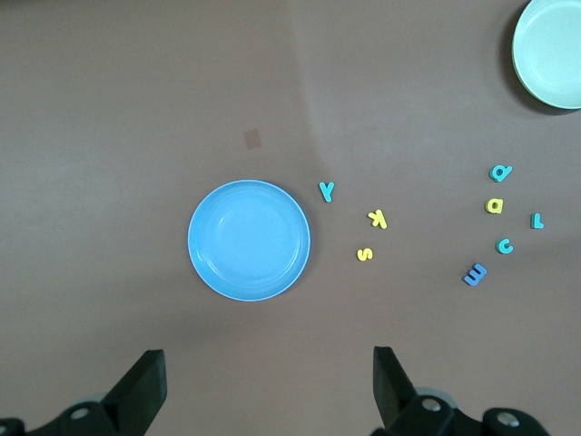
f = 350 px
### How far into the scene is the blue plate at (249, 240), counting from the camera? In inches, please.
23.1 inches.

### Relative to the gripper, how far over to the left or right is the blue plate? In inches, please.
2.5 inches to the left.

